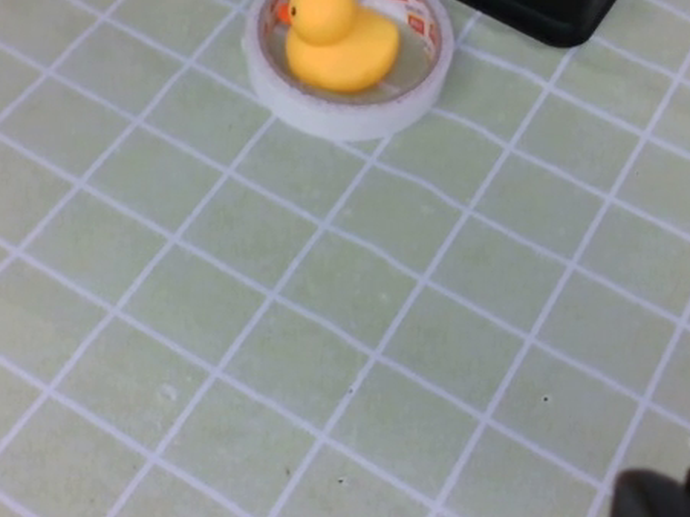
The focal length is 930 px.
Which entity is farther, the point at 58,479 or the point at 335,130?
the point at 335,130

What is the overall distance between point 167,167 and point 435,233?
11.5 centimetres

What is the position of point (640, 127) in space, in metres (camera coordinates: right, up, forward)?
(0.130, 0.058, 0.421)

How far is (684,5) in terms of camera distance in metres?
0.461

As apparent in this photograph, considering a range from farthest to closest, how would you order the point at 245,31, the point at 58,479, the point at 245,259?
the point at 245,31
the point at 245,259
the point at 58,479

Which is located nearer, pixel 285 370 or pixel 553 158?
pixel 285 370

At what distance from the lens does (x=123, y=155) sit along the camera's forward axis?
388mm

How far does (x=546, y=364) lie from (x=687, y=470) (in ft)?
0.200

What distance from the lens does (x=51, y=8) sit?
16.63 inches

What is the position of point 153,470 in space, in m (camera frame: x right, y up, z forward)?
(-0.067, -0.075, 0.323)

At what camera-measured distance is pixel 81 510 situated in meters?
0.314

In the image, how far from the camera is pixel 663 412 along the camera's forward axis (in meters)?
0.354

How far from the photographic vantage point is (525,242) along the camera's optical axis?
0.386m

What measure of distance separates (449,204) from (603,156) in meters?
0.075

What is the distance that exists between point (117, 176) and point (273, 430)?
0.127 metres

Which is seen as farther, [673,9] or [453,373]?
[673,9]

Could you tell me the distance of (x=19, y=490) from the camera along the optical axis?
315mm

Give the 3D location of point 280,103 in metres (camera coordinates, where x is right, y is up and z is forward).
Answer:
(-0.028, 0.067, 0.400)

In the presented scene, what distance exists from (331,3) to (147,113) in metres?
0.091

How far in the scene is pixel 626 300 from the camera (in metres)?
0.376

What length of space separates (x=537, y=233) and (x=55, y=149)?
203 millimetres

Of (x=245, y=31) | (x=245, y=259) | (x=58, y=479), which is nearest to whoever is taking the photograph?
(x=58, y=479)

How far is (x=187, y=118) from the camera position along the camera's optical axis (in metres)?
0.400
